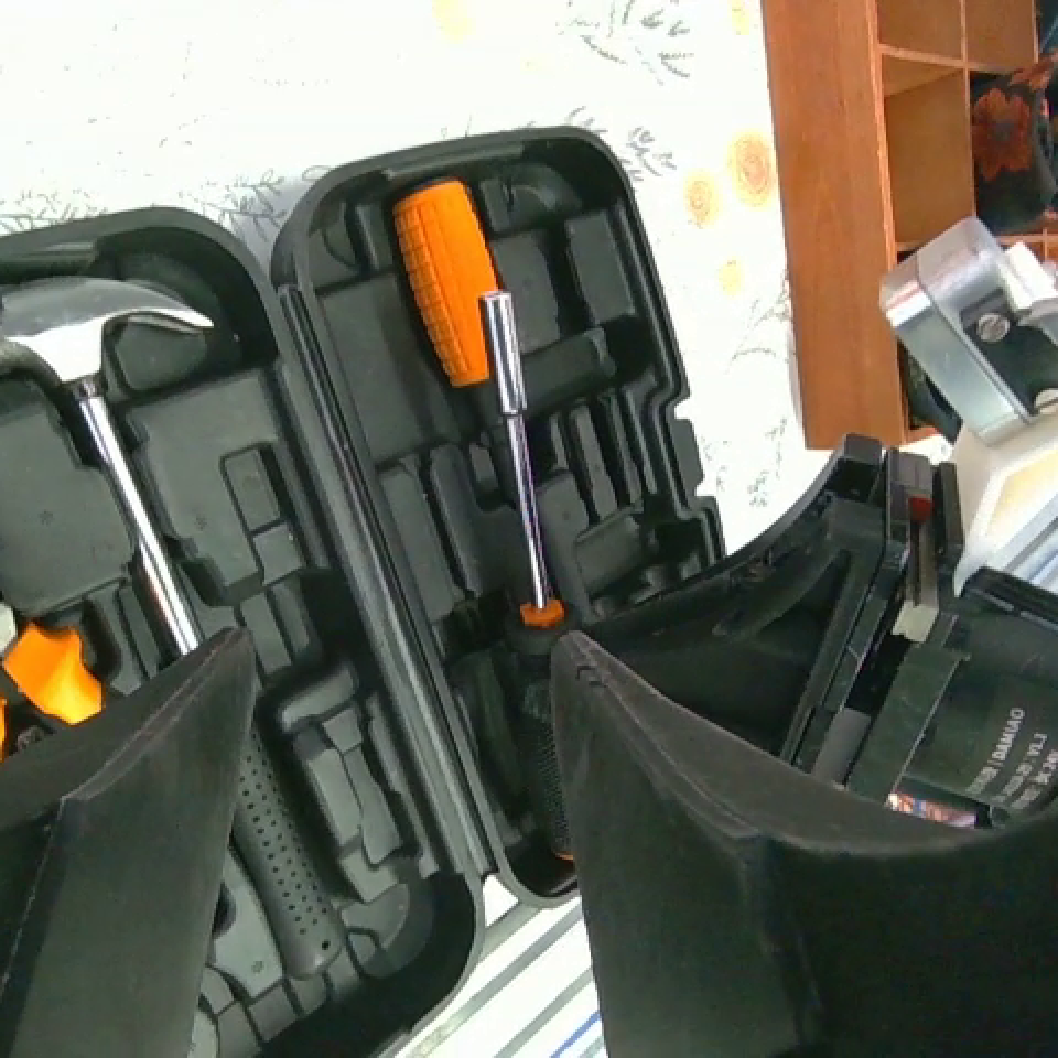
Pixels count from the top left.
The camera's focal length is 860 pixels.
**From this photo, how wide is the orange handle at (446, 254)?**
about 2.6 centimetres

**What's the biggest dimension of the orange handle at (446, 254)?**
about 6.2 centimetres

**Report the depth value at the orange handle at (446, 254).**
about 26.6 centimetres

